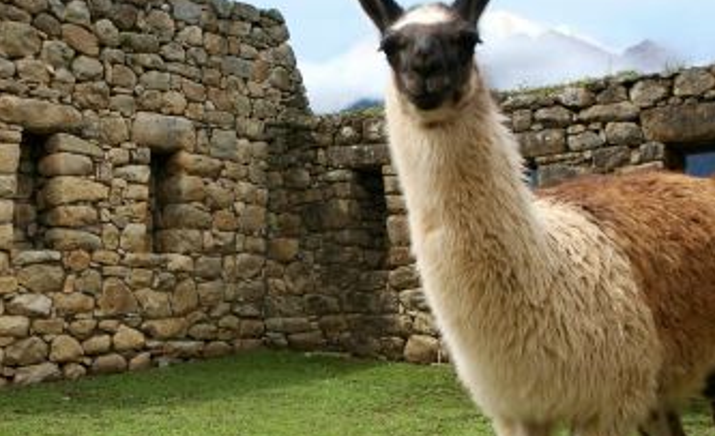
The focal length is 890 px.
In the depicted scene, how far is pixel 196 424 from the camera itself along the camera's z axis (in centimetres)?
632

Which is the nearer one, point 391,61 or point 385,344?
point 391,61

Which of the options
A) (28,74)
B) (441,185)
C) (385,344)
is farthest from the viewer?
(385,344)

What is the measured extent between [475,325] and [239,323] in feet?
24.8

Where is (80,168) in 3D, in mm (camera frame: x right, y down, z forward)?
(-2674, -477, 8372)

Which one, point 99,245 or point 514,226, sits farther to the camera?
point 99,245

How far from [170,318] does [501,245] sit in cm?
695

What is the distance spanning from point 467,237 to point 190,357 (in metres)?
7.17

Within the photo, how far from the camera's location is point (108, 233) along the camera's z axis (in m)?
8.65

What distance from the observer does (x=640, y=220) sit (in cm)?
342

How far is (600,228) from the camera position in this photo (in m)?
3.28

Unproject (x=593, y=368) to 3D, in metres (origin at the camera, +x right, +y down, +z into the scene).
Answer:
(0.73, 0.47, 2.87)

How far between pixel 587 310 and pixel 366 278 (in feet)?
23.7

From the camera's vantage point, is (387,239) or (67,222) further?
(387,239)

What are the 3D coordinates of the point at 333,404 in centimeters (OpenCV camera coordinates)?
(-19, 149, 714)

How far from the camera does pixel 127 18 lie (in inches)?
355

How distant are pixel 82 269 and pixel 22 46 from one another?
219 centimetres

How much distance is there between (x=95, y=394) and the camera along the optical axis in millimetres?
7480

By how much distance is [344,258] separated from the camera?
1021 centimetres

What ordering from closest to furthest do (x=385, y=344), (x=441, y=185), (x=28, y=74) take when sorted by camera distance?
(x=441, y=185) → (x=28, y=74) → (x=385, y=344)

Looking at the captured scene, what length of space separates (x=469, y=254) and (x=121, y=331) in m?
6.60

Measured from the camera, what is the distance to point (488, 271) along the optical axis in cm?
284

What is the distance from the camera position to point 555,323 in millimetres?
2867
